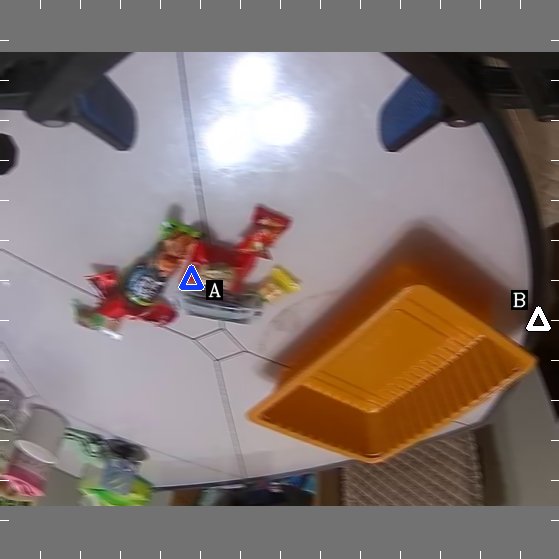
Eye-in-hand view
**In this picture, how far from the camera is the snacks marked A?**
15.2 in.

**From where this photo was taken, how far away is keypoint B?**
17.2 in.

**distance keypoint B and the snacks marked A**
16.2 in.

